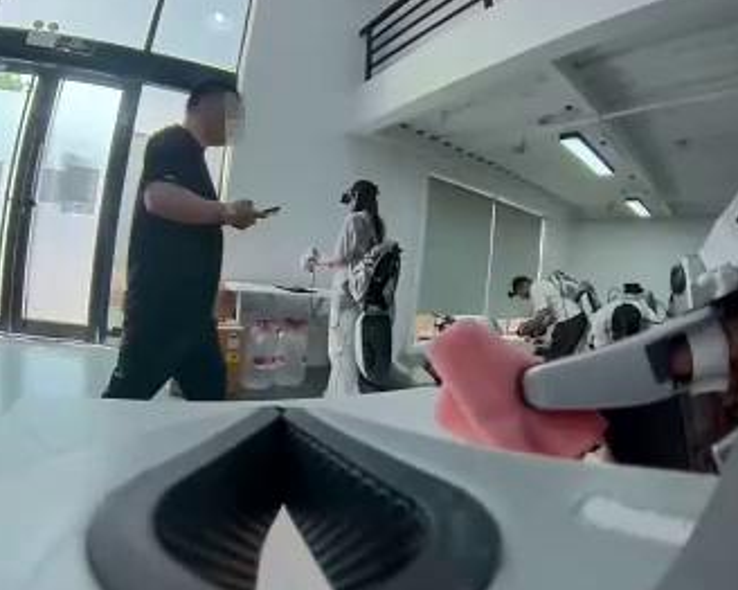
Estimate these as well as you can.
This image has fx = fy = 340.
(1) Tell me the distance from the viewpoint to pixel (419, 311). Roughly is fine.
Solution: 4.12 m
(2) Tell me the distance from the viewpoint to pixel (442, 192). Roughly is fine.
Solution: 4.11 m
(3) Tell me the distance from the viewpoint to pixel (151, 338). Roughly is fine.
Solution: 0.97 m
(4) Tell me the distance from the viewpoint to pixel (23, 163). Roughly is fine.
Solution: 1.69 m
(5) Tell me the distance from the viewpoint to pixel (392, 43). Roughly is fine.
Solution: 2.88 m
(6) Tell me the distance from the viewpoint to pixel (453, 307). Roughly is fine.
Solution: 4.51 m
